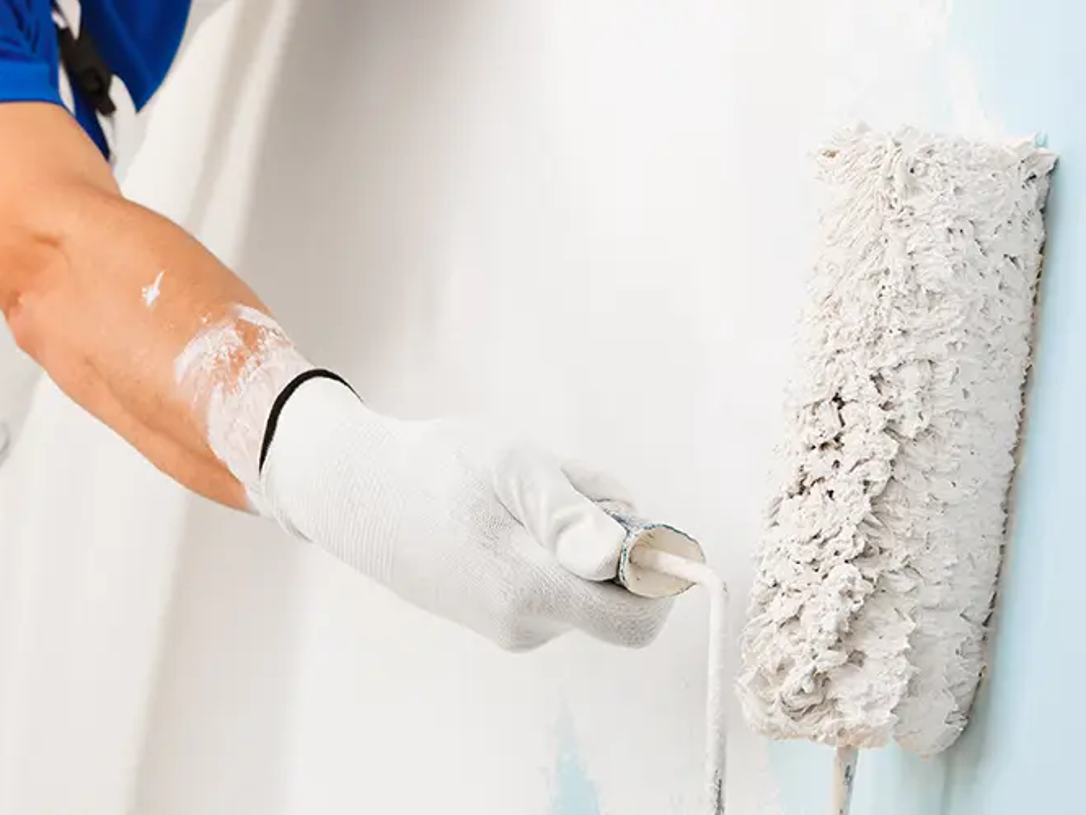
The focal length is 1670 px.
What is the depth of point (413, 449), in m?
0.618
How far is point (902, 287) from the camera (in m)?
0.599
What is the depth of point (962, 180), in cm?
59.6
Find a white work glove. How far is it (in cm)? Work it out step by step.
Location: (454, 520)
Edges: (274, 434), (666, 618)
Span in the image = sqrt((666 - 274)**2 + (618 - 434)**2) = 433 px
Real span ~ 16.0 cm
Depth = focal length * real span / span in the image = 1670 * 16.0 / 433 = 61.7 cm
